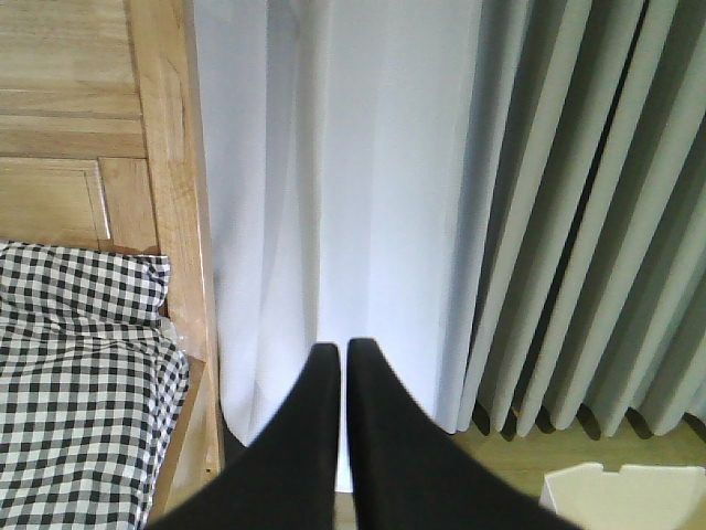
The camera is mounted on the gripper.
point 64,208 distance from viewpoint: 0.772 meters.
distance camera to point 599,406: 1.319 meters.
camera depth of point 243,319: 0.952 meters.
point 248,201 distance from point 592,141: 0.594 meters.
lens-to-point 248,201 distance: 0.899 meters.
depth of point 616,136: 0.931 meters.
